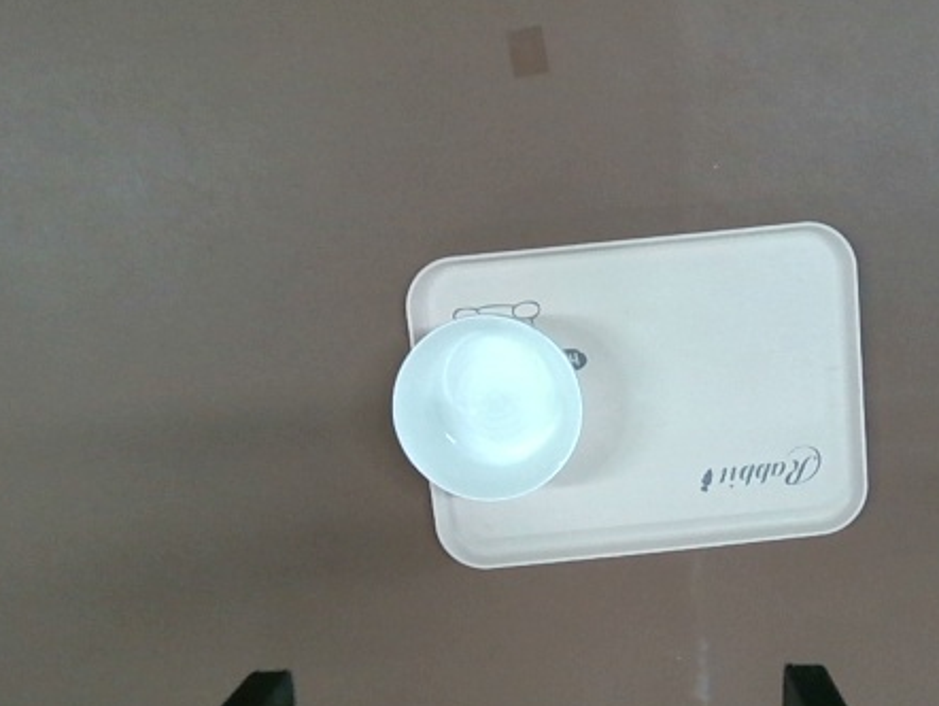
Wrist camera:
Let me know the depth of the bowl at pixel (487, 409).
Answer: 56.0 cm, roughly.
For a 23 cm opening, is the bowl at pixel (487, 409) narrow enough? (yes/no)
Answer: yes
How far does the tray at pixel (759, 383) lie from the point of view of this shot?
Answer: 57.5 cm, roughly.
